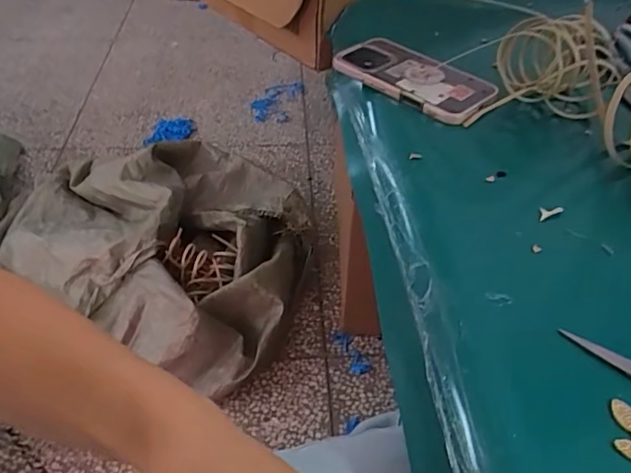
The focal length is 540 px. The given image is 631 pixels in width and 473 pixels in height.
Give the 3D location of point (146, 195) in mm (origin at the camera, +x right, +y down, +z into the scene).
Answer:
(-408, -99, 1301)

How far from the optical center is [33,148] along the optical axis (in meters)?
1.78

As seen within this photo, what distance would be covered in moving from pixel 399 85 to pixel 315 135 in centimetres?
124.4

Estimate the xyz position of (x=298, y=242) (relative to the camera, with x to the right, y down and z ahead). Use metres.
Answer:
(-0.043, 0.015, 1.353)

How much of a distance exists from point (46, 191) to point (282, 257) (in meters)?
0.64

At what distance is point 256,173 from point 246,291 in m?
0.51

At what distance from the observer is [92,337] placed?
0.872 ft

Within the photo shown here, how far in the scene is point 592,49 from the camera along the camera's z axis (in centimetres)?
46.6

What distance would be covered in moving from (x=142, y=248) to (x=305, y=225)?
0.41m

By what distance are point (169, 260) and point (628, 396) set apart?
1.04m

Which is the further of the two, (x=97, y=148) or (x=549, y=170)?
(x=97, y=148)

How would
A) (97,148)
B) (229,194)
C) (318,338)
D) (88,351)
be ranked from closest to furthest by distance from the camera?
(88,351) < (318,338) < (229,194) < (97,148)

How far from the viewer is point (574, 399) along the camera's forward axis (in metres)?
0.29

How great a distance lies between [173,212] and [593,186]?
38.27 inches

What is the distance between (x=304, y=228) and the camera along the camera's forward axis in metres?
1.36

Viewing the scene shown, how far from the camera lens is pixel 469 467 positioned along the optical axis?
0.28m

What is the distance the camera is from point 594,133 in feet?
1.59

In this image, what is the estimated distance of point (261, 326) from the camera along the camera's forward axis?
3.831 ft

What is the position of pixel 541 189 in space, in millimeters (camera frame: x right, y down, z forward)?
(224, -47, 533)

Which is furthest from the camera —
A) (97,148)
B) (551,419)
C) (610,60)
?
(97,148)

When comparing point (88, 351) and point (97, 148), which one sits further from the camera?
point (97, 148)

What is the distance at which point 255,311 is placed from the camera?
1.16m

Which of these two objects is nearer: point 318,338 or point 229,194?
point 318,338
